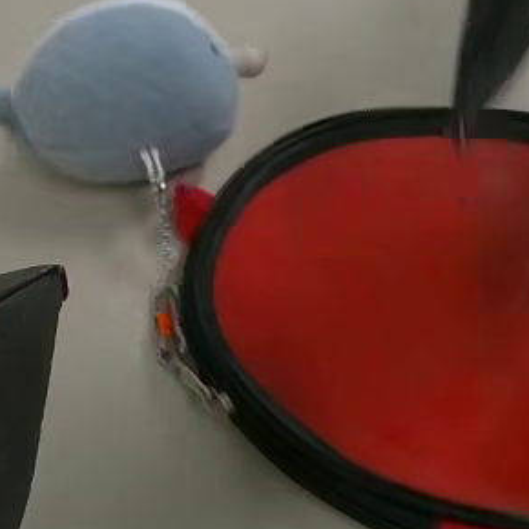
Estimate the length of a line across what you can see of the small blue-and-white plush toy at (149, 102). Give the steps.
True size: about 6.9 cm
Opposite edges: (43, 42), (220, 143)
Size in the image = sqrt((220 - 43)^2 + (143 - 42)^2) = 204 px
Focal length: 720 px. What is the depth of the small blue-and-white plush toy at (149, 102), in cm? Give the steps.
Distance = focal length * true size / size in the image = 720 * 6.9 / 204 = 24.4 cm
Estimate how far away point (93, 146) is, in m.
0.249
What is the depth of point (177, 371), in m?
0.210
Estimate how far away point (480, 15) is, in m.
0.149
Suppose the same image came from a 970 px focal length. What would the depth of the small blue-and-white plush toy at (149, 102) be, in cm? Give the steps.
Distance = focal length * true size / size in the image = 970 * 6.9 / 204 = 32.8 cm
